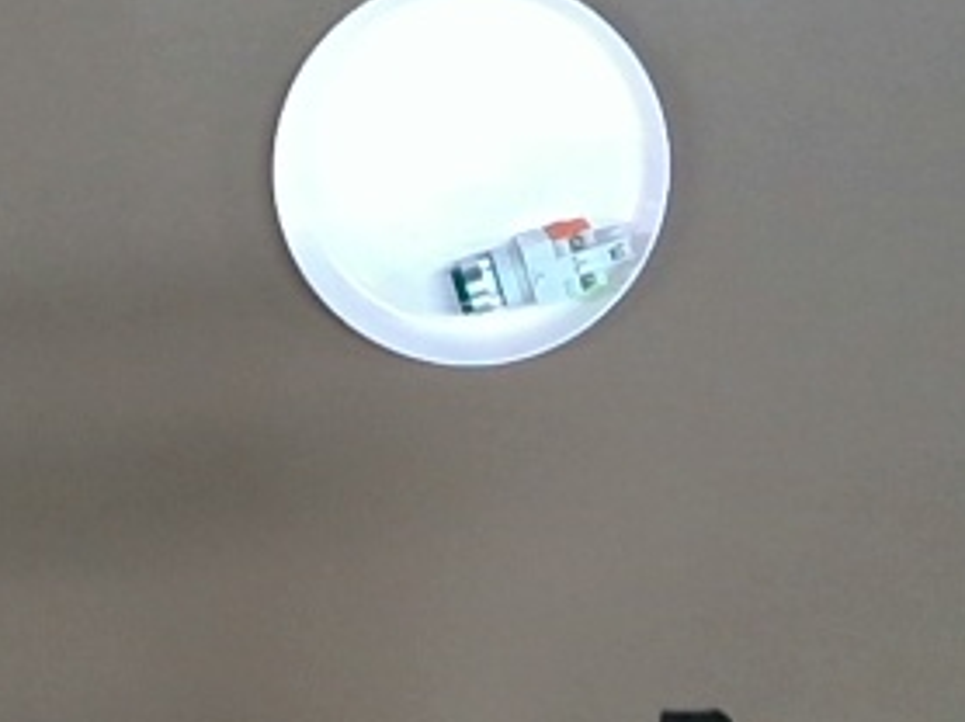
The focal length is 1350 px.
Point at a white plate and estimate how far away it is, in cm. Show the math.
Location: (470, 109)
Edge pixels: (275, 168), (668, 168)
Apparent span = 668 − 275 = 393 px
Physical span ≈ 18.4 cm
Distance from the camera = focal length × physical span ÷ apparent span = 1350 × 18.4 ÷ 393 = 63.2 cm
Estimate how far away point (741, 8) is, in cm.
62.8
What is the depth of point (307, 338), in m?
0.661
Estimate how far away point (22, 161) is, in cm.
65.1
